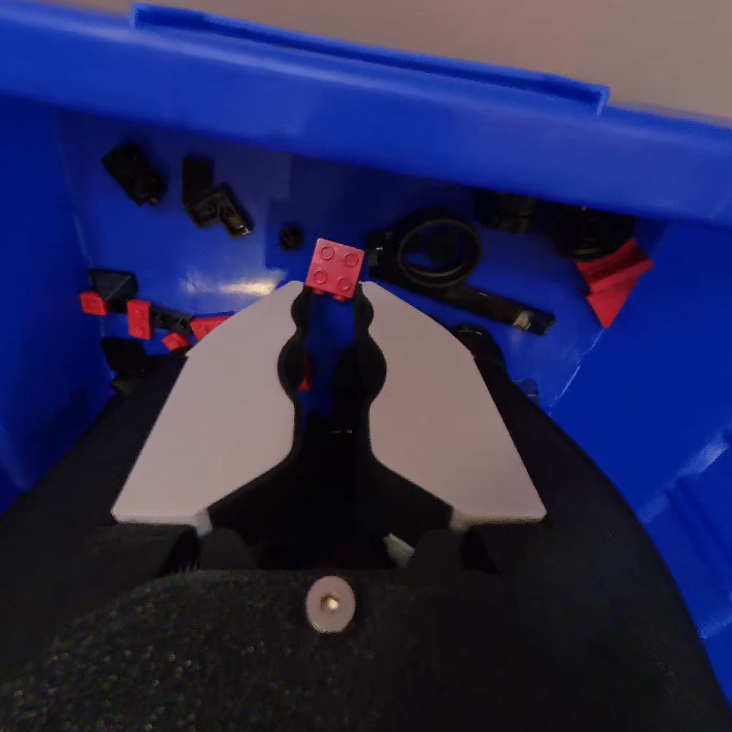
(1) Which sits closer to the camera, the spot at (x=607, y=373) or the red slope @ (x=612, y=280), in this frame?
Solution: The red slope @ (x=612, y=280) is nearer the lens.
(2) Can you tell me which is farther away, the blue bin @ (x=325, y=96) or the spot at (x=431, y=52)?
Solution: The spot at (x=431, y=52) is further.
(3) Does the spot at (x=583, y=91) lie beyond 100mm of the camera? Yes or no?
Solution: no
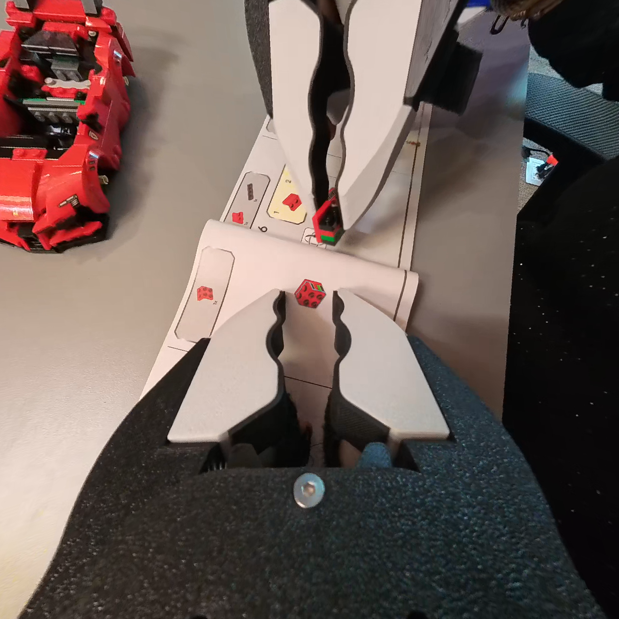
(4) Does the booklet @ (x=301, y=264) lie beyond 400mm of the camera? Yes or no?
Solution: no
